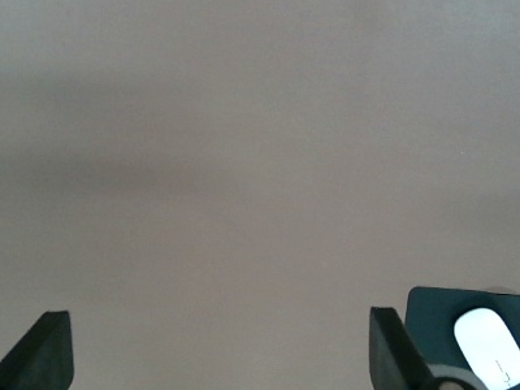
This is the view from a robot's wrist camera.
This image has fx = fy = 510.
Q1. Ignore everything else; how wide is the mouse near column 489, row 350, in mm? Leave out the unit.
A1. 58

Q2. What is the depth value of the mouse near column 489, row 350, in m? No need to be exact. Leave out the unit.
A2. 0.56

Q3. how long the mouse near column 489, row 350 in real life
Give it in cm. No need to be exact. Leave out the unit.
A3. 10

